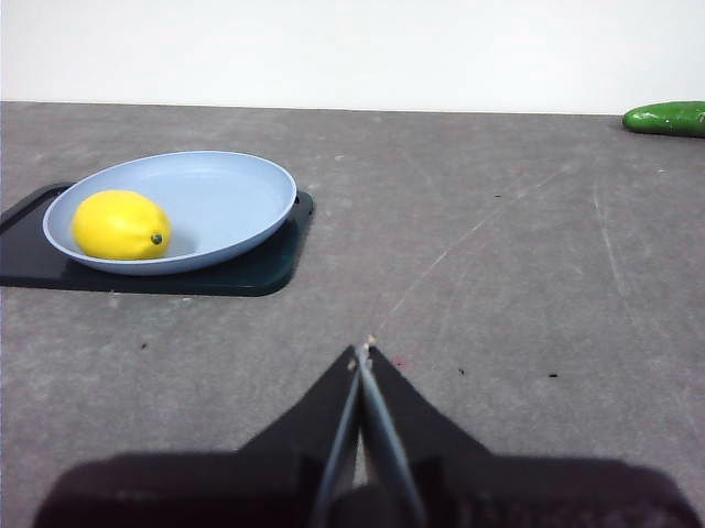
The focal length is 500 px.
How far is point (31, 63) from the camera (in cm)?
73.0
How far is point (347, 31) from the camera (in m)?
0.684
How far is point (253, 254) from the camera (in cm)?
39.1
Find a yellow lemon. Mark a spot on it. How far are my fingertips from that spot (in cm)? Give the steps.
Where the fingertips would meet: at (365, 381), depth ≈ 12.3 cm
Yellow lemon: at (122, 226), depth ≈ 34.1 cm
Forward = object depth - fingertip depth = 34.1 - 12.3 = 21.8 cm
Right of the fingertips ≈ -16.4 cm
Down from the fingertips ≈ -5.5 cm
Straight-line distance = sqrt(forward^2 + right^2 + down^2) = sqrt(21.8^2 + (-16.4)^2 + (-5.5)^2) = 27.8 cm
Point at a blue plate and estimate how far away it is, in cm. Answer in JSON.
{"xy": [221, 198], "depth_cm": 45.5}
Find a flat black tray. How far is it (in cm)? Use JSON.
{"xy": [266, 276], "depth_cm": 36.4}
